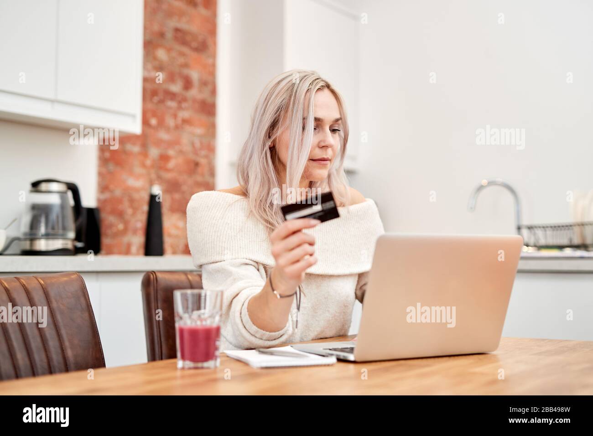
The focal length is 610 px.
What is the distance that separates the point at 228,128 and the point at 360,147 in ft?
2.62

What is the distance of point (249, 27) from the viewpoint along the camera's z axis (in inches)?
138

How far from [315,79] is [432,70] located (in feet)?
6.79

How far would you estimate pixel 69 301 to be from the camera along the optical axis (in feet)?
3.76

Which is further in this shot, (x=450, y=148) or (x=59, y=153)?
(x=450, y=148)

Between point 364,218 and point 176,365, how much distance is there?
833 millimetres

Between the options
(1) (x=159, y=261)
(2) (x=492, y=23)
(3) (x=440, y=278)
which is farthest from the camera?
(2) (x=492, y=23)

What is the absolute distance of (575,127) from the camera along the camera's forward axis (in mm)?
2906

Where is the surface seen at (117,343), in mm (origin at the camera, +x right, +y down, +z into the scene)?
(-667, 465, 2277)

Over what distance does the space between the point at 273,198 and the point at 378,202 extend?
217 cm

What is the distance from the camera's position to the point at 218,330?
2.86 feet

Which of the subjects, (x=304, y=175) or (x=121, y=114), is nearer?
(x=304, y=175)

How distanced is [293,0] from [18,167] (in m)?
1.66

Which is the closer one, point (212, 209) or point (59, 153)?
point (212, 209)

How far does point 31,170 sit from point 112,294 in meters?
0.77

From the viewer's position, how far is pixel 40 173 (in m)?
2.73

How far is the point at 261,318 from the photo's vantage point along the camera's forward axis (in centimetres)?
114

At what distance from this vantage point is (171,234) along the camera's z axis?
332 centimetres

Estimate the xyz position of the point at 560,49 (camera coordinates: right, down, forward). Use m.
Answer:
(1.28, -0.82, 2.97)

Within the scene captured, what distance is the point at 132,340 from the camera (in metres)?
2.33

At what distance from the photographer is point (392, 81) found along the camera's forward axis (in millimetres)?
3594

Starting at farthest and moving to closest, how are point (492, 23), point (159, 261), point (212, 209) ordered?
point (492, 23)
point (159, 261)
point (212, 209)

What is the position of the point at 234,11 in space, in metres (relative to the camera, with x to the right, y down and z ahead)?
(-0.36, -1.22, 3.61)
